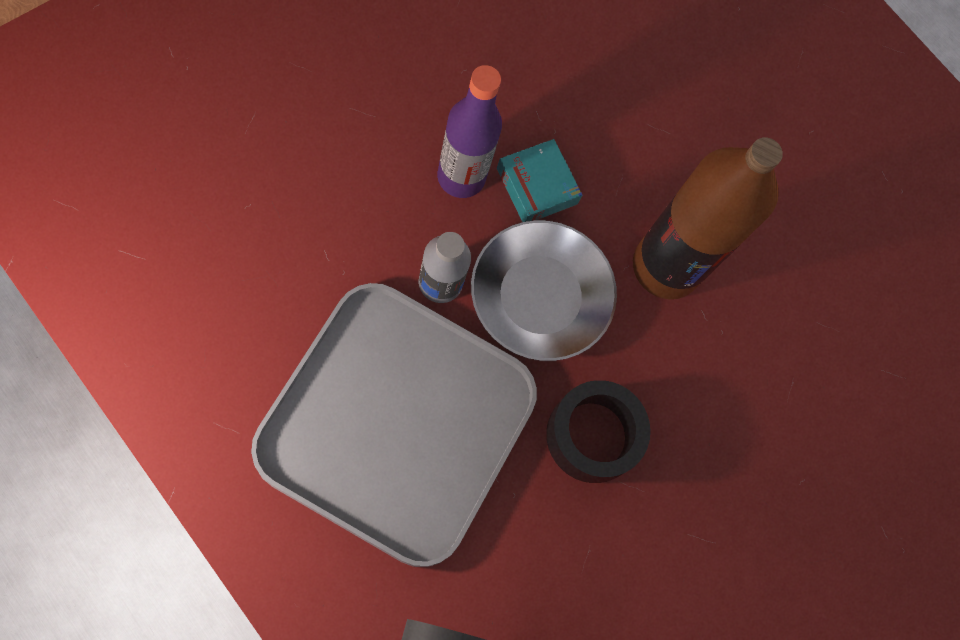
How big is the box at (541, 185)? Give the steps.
True span ~ 8.5 cm
Edges: (524, 150), (554, 212)
Span in pixels = sqrt((554 - 524)**2 + (212 - 150)**2) = 69 px
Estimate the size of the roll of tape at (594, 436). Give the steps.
True span ~ 11.6 cm
Edges: (562, 469), (634, 396)
Span in pixels = sqrt((634 - 562)**2 + (469 - 396)**2) = 103 px
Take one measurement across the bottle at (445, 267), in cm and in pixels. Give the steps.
True span ~ 4.9 cm
Edges: (423, 260), (466, 274)
Span in pixels = sqrt((466 - 423)**2 + (274 - 260)**2) = 45 px
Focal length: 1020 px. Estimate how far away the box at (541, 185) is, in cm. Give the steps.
Depth = focal length * true span / span in pixels = 1020 * 8.5 / 69 = 125.7 cm
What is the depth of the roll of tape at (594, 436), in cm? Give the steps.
Depth = focal length * true span / span in pixels = 1020 * 11.6 / 103 = 114.9 cm
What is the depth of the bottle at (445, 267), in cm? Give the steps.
Depth = focal length * true span / span in pixels = 1020 * 4.9 / 45 = 111.1 cm
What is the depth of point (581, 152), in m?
1.28
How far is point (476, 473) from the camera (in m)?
1.14
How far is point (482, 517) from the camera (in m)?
1.13
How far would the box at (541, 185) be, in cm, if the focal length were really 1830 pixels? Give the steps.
Depth = focal length * true span / span in pixels = 1830 * 8.5 / 69 = 225.4 cm
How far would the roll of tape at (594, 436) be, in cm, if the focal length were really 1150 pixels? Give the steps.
Depth = focal length * true span / span in pixels = 1150 * 11.6 / 103 = 129.5 cm
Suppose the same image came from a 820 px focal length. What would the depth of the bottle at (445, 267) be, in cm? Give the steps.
Depth = focal length * true span / span in pixels = 820 * 4.9 / 45 = 89.3 cm
